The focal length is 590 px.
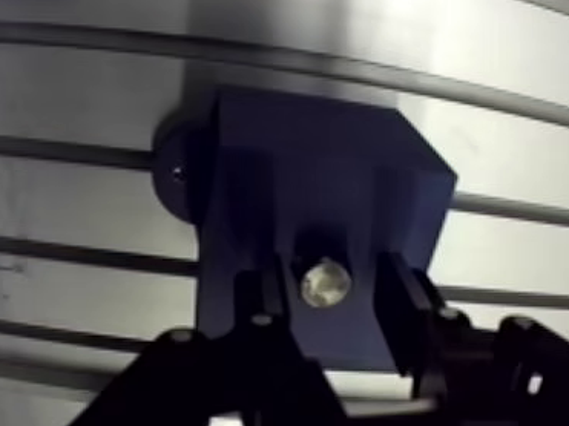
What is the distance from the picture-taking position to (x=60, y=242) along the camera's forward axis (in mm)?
252

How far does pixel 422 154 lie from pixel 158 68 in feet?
0.348

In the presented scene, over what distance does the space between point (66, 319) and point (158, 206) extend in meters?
0.079

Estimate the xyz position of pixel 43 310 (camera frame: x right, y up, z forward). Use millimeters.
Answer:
(-117, -48, 268)

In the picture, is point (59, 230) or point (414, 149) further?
point (59, 230)

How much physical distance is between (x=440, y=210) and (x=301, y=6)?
3.73 inches

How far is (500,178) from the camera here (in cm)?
26.0

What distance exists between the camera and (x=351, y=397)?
0.313m

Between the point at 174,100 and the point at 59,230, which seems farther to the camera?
the point at 59,230

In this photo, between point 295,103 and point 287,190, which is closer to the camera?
point 287,190

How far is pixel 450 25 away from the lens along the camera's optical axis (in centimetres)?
22.6

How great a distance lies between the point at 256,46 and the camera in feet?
0.747

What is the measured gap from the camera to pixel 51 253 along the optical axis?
0.847ft

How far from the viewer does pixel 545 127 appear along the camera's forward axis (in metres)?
0.251

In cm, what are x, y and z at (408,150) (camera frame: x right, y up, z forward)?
(4.2, 2.1, 19.4)

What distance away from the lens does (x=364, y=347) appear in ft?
0.664

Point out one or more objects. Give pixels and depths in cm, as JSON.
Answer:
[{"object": "blue block", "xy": [324, 155], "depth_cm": 17.4}]

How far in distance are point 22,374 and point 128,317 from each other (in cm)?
7.2
